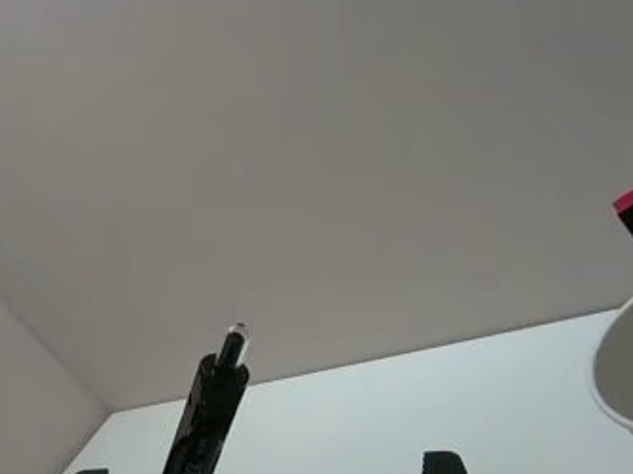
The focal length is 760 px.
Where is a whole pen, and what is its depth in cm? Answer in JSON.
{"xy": [220, 381], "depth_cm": 16.4}
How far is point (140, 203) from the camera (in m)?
0.648
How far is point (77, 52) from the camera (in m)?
0.556
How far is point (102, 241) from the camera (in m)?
0.722
